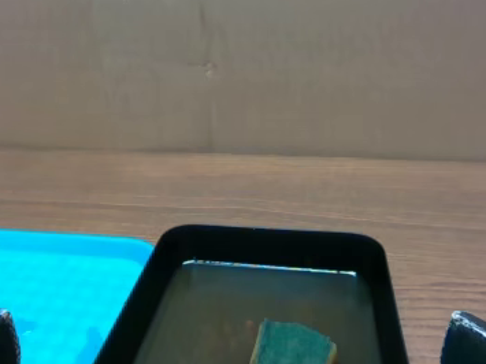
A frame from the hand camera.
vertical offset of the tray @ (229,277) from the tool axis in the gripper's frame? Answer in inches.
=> Go 6.9 inches down.
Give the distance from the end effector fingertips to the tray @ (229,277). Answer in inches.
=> Around 11.8 inches to the tray @ (229,277).
